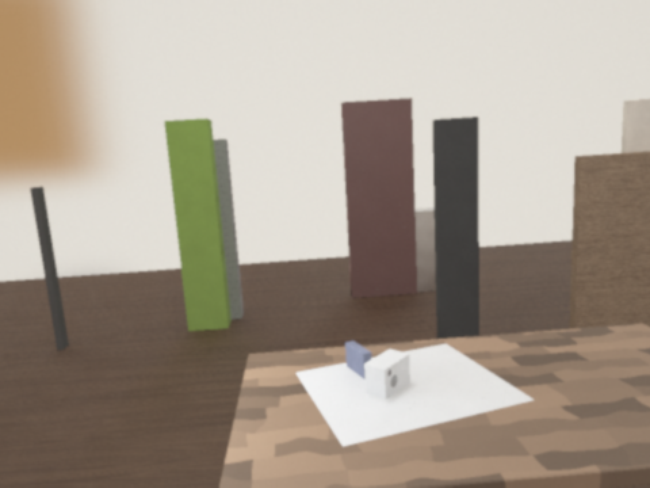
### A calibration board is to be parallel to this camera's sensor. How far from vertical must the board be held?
10 deg.

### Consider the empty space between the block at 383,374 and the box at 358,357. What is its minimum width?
2.9 cm.

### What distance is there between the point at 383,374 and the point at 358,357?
11.8 cm.

